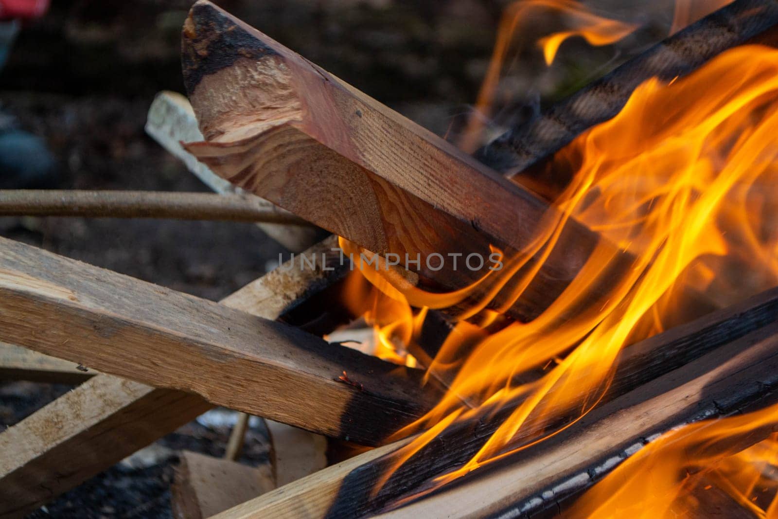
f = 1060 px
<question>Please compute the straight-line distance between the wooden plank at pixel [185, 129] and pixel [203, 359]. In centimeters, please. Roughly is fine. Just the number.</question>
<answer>28</answer>
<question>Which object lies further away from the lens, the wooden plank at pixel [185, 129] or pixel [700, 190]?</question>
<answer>wooden plank at pixel [185, 129]</answer>
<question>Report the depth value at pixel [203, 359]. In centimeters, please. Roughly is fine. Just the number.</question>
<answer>58</answer>
